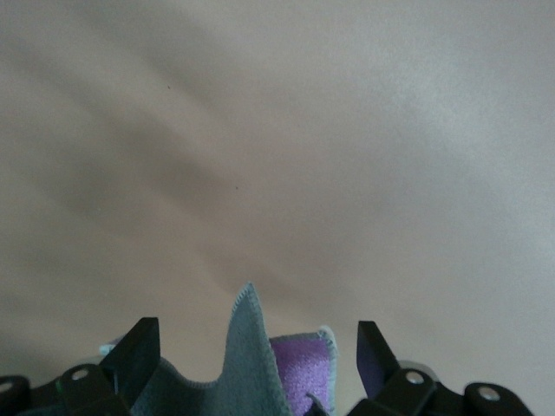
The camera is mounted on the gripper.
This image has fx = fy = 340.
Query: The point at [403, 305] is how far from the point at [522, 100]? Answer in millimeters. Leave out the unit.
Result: 274
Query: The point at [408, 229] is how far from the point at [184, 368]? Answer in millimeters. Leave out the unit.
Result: 387
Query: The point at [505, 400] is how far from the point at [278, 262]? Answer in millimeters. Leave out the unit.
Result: 311
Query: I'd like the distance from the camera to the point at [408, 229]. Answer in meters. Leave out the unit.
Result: 0.377
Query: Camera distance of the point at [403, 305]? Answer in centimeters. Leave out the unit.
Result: 44.7
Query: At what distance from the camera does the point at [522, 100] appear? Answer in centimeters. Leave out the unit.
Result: 29.9
